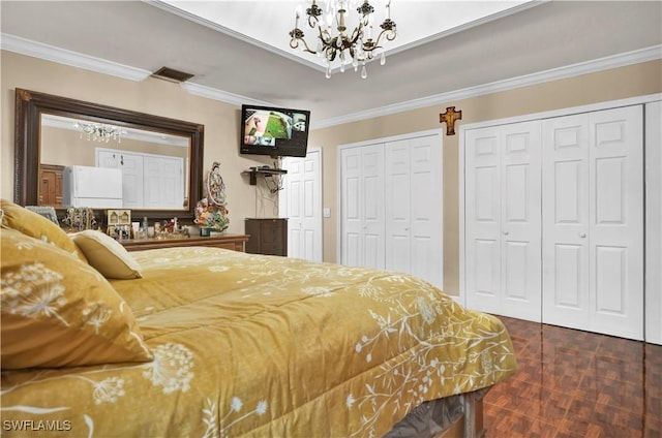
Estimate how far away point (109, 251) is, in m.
1.431
